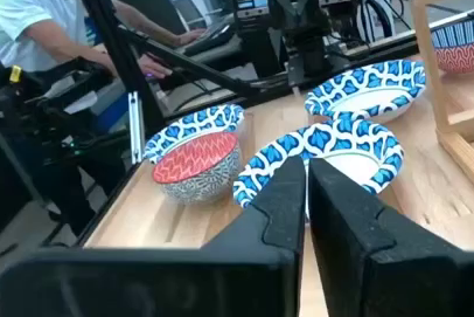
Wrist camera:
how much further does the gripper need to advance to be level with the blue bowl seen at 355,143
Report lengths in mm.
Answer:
316 mm
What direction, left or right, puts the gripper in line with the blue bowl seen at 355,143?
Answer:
right
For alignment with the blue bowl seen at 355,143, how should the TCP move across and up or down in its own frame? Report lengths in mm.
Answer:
right by 86 mm; down by 141 mm
